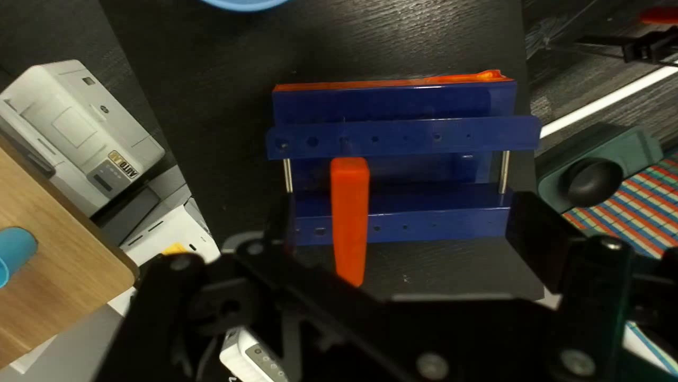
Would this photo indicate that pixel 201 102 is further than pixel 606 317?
Yes

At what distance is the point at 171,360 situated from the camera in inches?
2.94

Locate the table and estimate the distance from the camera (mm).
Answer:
[424,47], 339 mm

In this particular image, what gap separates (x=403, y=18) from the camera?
1.087 feet

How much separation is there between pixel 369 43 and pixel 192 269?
28.9cm

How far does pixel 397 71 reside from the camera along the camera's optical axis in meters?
0.348

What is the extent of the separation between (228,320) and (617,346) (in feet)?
0.308

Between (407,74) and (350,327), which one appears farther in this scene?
(407,74)

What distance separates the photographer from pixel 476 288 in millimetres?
487

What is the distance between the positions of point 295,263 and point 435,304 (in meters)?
0.038

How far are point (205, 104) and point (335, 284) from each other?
31.0cm

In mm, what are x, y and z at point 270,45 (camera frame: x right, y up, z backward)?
(-62, 128, -340)

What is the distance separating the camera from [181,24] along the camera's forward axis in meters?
0.332

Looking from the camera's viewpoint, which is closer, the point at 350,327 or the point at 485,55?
the point at 350,327

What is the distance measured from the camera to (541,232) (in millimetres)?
136

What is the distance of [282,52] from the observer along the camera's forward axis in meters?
0.342

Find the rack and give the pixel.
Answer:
[403,135]

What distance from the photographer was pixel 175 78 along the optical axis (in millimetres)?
348

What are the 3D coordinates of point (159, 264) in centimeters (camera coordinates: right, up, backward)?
(-4.9, -1.9, -10.5)
